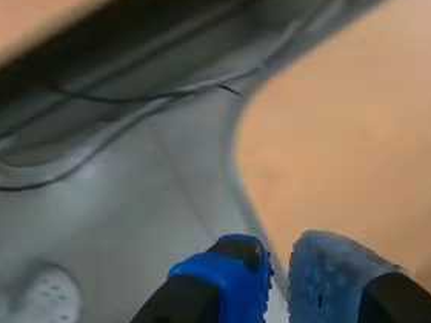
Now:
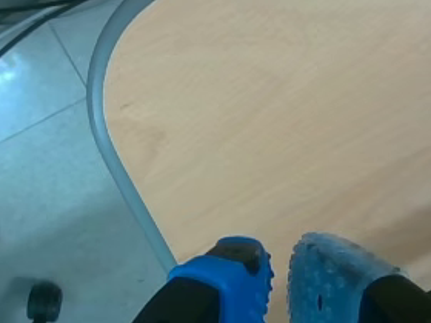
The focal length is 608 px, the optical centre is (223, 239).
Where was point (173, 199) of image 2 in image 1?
[284, 225]
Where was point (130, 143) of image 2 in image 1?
[253, 181]
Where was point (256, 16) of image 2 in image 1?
[349, 85]
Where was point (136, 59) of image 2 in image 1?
[260, 118]
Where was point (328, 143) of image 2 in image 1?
[406, 180]
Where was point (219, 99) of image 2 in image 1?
[321, 147]
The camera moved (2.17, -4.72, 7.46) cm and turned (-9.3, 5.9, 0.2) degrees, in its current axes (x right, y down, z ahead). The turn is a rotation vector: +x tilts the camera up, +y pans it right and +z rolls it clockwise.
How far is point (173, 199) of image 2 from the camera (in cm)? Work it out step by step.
In image 1: (284, 225)
Lens distortion: small
Corrected for the turn = (284, 225) rotated by (9.3, -5.9, -0.2) degrees = (221, 125)
Shift in y = 125 - 199 = -74 px
Pixels from centre = 125 - 239 = -114 px
Depth = (focal length · move down - pixels from centre · move ahead) / shift = (608 · (-4.72) - (-114) · 7.46) / (-74) = (-2869.76 - (-850.44)) / (-74) = -2019.32 / (-74) = 27.3 cm
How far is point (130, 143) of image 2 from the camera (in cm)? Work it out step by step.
In image 1: (253, 181)
Lens distortion: small
Corrected for the turn = (253, 181) rotated by (9.3, -5.9, -0.2) degrees = (190, 79)
Shift in y = 79 - 143 = -64 px
Pixels from centre = 79 - 239 = -160 px
Depth = (focal length · move down - pixels from centre · move ahead) / shift = (608 · (-4.72) - (-160) · 7.46) / (-64) = (-2869.76 - (-1193.6)) / (-64) = -1676.16 / (-64) = 26.2 cm
